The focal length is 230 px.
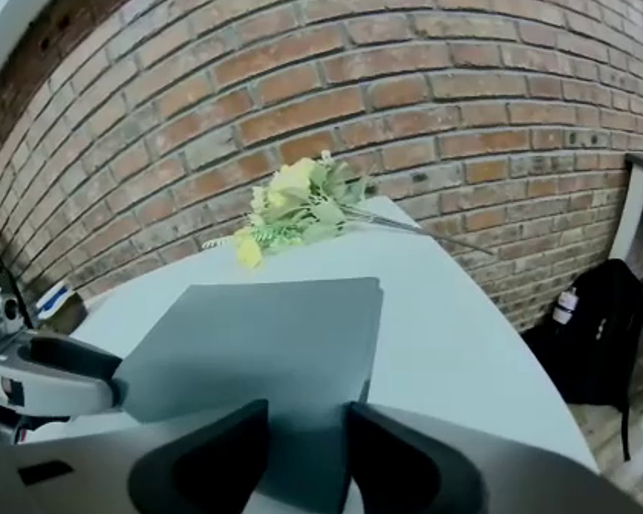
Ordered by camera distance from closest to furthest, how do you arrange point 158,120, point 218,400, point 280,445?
point 280,445
point 218,400
point 158,120

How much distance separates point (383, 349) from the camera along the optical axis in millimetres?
133

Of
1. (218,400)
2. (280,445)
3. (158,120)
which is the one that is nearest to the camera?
(280,445)

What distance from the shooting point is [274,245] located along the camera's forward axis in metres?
0.282

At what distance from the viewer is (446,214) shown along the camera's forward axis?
1.629ft

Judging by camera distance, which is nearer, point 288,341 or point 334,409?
point 334,409

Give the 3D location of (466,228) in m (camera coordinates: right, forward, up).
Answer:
(0.345, 0.513, 0.076)

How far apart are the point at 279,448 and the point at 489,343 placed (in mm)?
132

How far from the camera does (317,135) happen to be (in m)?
0.415

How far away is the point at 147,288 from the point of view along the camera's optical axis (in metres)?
0.340

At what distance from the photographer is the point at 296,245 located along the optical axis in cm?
28.4

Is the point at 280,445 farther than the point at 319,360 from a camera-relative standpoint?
No

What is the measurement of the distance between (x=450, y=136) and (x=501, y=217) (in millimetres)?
245

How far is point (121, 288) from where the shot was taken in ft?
1.290

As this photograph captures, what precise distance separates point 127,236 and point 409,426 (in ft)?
2.223

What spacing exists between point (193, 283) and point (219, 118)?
1.023ft

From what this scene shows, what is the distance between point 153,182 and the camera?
43.2cm

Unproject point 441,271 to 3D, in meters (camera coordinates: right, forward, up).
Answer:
(0.099, 0.180, -0.010)

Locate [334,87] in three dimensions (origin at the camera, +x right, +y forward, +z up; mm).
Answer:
(25, 376, 302)

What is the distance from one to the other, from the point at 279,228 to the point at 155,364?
0.202 metres

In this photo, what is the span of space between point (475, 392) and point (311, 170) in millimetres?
288

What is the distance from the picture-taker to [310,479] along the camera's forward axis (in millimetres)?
80

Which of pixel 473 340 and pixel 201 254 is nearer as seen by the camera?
pixel 473 340
